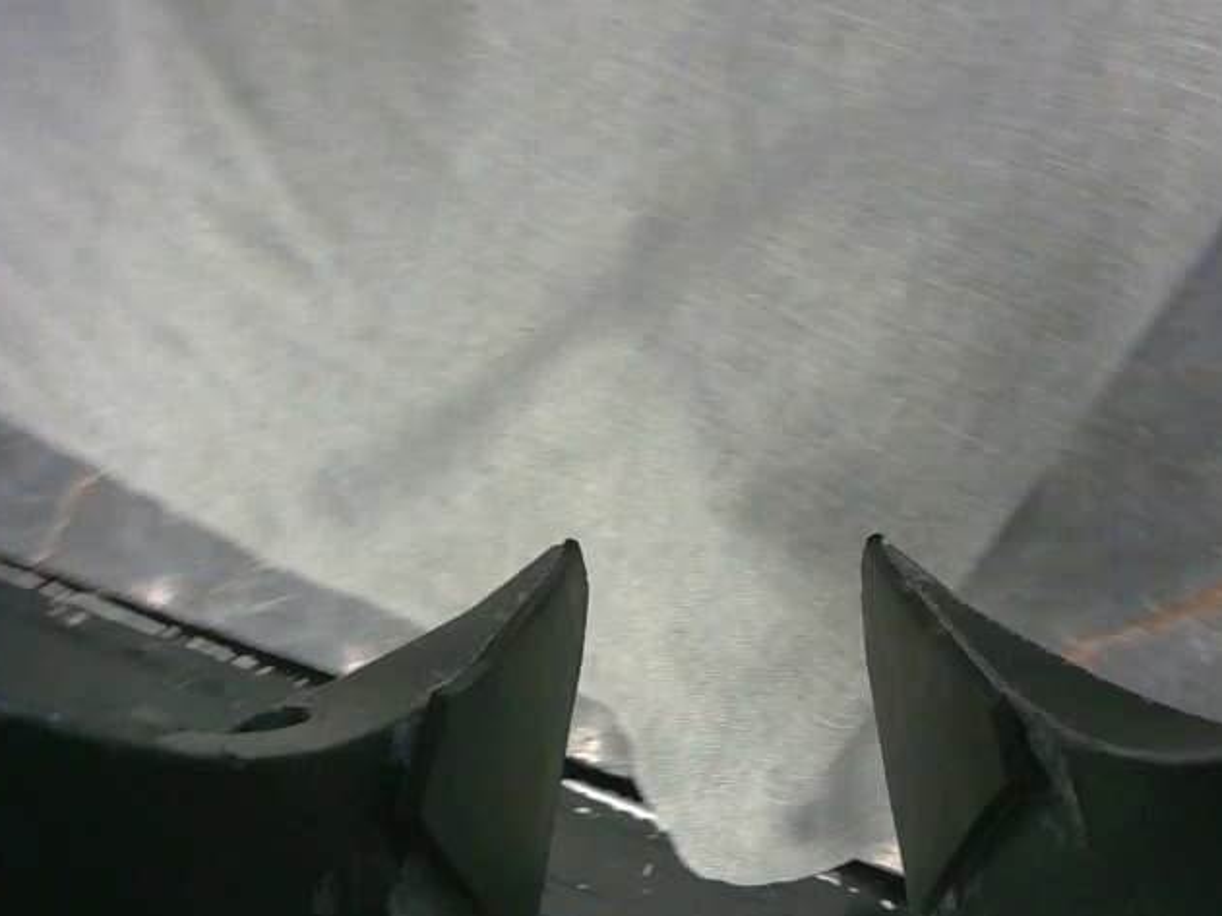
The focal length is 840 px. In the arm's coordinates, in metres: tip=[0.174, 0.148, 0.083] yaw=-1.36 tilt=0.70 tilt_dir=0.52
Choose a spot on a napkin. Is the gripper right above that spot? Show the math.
Napkin: pixel (729, 291)
Going straight down, the gripper lands at: (800, 467)
Offset right in the image ≈ -0.019 m
Offset up in the image ≈ 0.046 m
Image right, in the arm's axes = (cos(yaw), sin(yaw)) = (cos(-1.36), sin(-1.36)) = (0.209, -0.978)
Image up, in the arm's axes = (-sin(yaw), cos(yaw)) = (0.978, 0.209)
Move = offset right × image right + offset up × image up = -0.019 × (0.209, -0.978) + 0.046 × (0.978, 0.209) = (0.041, 0.028) m
New position = tip + move = (0.174, 0.148) + (0.041, 0.028) = (0.215, 0.176) m
Length of the move = √(0.041² + 0.028²) = 0.050 m
Lined up (within 0.02 m)? 0.050 ≥ 0.02, so no
